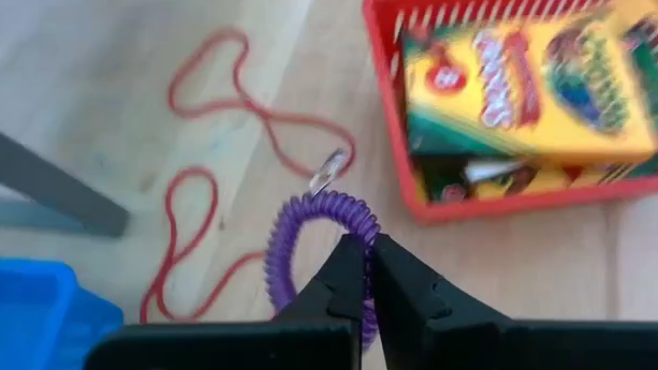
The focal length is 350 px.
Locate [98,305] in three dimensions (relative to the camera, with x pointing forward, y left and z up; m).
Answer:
(0.139, 0.093, -0.048)

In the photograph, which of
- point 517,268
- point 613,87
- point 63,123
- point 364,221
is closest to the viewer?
point 364,221

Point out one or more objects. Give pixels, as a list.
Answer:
- purple coil [310,227]
- red cord [214,183]

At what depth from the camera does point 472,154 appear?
0.142m

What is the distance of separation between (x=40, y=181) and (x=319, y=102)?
0.448ft

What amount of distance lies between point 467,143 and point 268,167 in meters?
0.103

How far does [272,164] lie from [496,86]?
11.7cm

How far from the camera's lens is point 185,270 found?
172 millimetres

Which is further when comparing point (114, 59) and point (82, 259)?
point (114, 59)

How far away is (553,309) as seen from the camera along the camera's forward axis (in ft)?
0.513

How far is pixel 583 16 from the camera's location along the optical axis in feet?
0.535

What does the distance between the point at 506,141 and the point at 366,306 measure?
3.60 inches

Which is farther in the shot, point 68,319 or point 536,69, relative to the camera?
point 536,69

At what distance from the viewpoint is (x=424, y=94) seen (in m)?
0.150

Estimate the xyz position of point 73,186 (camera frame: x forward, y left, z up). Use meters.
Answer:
(0.144, 0.106, 0.000)

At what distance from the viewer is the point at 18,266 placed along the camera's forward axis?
120mm

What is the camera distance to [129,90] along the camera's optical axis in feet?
0.712

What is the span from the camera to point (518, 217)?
0.571ft
